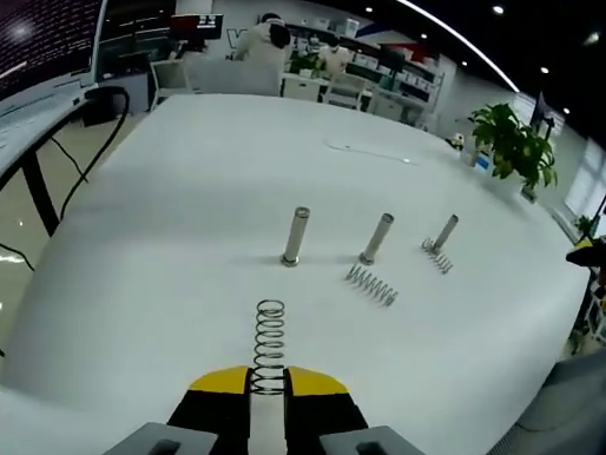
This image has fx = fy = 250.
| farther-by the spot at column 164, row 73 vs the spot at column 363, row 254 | 1.425 m |
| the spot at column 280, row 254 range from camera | 0.239 m |
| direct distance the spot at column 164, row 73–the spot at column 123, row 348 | 2.419 m |
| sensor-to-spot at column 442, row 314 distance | 0.223 m |
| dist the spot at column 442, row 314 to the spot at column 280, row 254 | 0.184 m |
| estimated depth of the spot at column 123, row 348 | 0.128 m |
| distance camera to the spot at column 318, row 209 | 0.317 m |
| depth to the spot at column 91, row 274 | 0.165 m |
